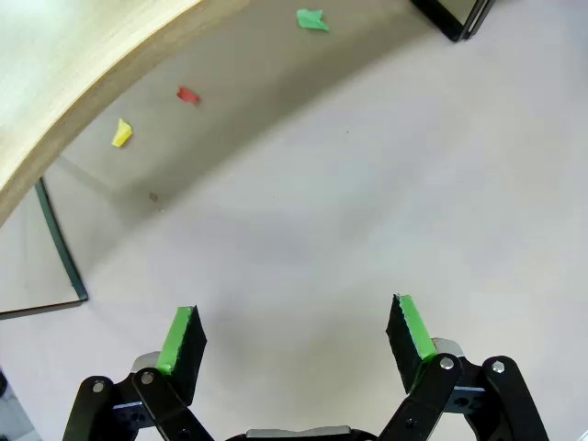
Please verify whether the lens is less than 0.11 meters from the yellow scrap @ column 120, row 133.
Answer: No
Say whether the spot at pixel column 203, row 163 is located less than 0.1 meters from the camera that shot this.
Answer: No
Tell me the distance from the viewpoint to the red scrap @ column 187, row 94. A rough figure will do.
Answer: It's about 0.26 meters away.
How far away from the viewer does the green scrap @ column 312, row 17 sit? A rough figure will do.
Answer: Its depth is about 0.25 meters.
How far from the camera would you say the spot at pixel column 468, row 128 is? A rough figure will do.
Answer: 0.23 meters from the camera.
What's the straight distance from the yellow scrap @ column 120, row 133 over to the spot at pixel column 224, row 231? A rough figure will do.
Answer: Roughly 0.14 meters.
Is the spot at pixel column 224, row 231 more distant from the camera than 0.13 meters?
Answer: Yes
